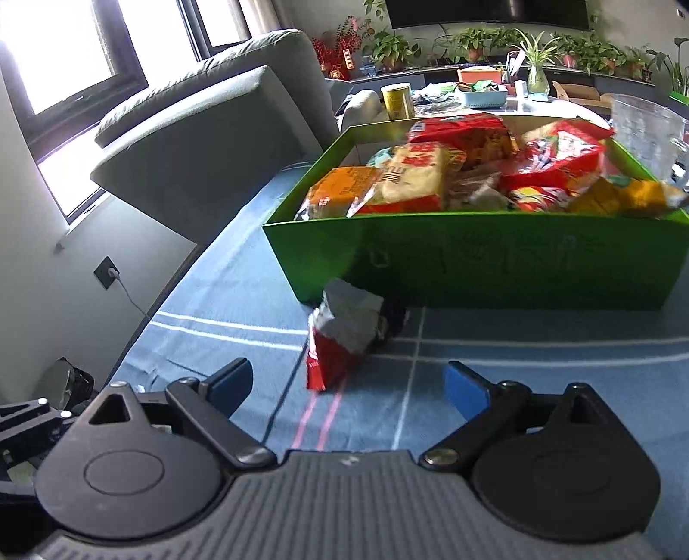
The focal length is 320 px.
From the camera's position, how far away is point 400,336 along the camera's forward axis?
0.191 metres

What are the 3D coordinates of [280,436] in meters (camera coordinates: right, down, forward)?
(-0.037, 0.081, 0.159)

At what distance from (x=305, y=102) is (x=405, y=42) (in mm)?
1825

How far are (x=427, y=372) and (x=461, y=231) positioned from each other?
0.253 feet

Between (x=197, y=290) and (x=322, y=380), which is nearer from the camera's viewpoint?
(x=322, y=380)

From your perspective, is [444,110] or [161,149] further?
[444,110]

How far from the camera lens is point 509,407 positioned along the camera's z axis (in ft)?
0.242

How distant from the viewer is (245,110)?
0.440m

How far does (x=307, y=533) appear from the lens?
0.037m

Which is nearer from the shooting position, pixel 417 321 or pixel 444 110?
pixel 417 321

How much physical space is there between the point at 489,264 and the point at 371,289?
76 millimetres

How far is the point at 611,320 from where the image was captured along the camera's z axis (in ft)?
0.490

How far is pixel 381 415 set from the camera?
15.6 centimetres

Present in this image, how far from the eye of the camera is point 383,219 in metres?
0.165

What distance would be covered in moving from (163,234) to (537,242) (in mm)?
1334

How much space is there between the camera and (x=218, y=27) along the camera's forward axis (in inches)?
56.31

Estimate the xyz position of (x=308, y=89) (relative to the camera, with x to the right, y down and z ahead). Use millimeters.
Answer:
(-77, -379, 528)

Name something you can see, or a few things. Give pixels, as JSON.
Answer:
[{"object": "glass mug", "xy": [646, 129]}]
